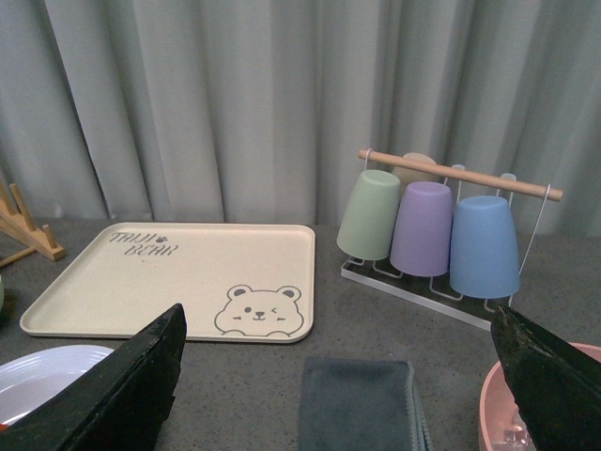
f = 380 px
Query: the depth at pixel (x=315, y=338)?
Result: It's roughly 46.5 centimetres from the lens.
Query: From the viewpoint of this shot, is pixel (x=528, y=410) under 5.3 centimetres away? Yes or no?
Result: no
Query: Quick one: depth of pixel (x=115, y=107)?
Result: Looks like 60.8 centimetres.
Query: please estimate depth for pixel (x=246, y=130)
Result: The depth is 62.7 centimetres.
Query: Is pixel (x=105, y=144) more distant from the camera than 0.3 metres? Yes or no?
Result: yes
